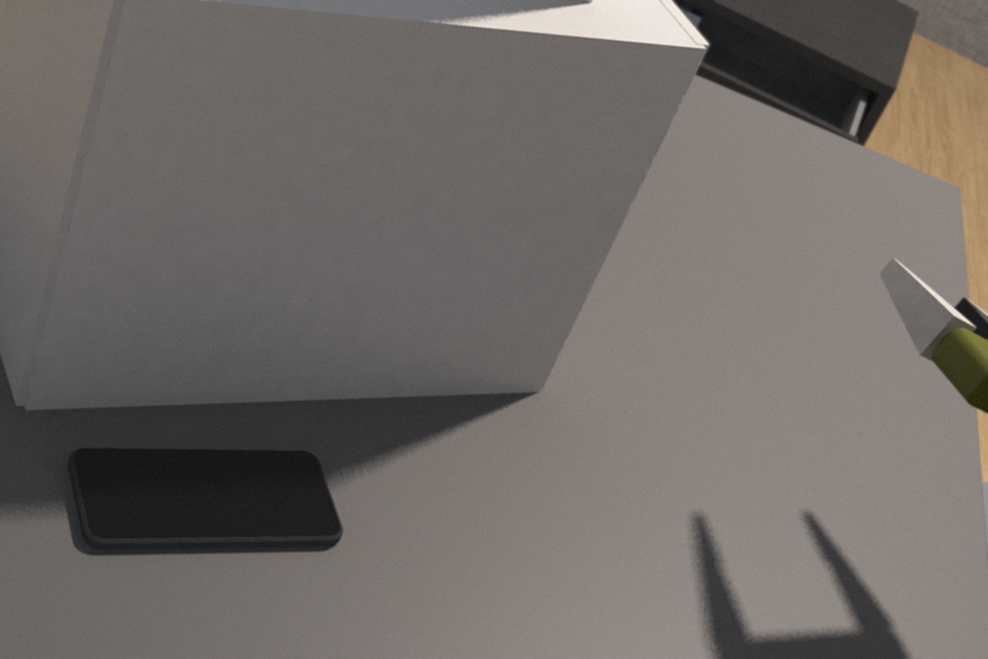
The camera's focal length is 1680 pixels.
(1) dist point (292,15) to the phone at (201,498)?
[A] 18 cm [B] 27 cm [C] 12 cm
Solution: B
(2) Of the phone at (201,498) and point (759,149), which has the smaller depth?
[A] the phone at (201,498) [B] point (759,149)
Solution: A
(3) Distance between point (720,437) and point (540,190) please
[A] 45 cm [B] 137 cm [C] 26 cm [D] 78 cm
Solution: C
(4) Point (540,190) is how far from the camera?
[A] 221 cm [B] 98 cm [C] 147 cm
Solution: B
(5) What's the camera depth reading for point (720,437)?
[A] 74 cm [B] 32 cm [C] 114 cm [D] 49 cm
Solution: C
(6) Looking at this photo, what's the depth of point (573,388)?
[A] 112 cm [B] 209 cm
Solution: A
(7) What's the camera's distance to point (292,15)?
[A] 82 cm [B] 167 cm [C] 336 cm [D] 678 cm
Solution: A
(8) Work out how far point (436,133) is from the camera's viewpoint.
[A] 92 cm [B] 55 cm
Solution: A
